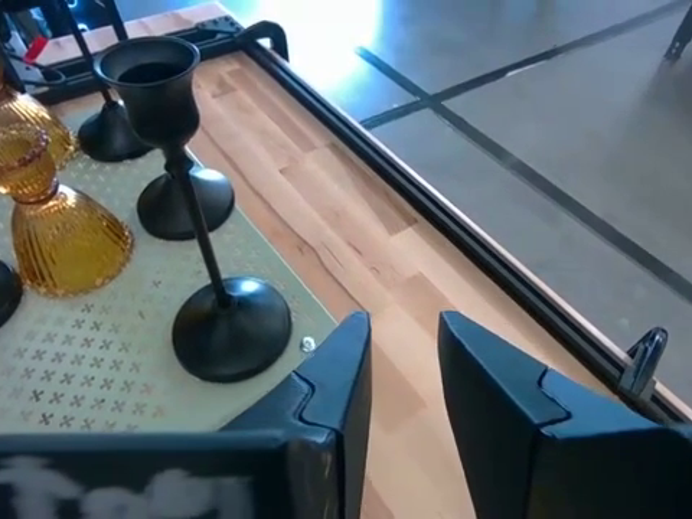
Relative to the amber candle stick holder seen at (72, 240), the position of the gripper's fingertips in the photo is lower.
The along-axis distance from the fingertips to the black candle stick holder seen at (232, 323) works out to 13 centimetres.
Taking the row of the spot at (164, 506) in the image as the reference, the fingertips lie above it.
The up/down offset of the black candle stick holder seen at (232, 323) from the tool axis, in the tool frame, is 7 centimetres down.
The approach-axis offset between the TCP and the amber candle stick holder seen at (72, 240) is 17 centimetres.
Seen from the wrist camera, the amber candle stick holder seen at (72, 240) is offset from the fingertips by 19 centimetres left.
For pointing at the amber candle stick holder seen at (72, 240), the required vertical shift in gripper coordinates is down.
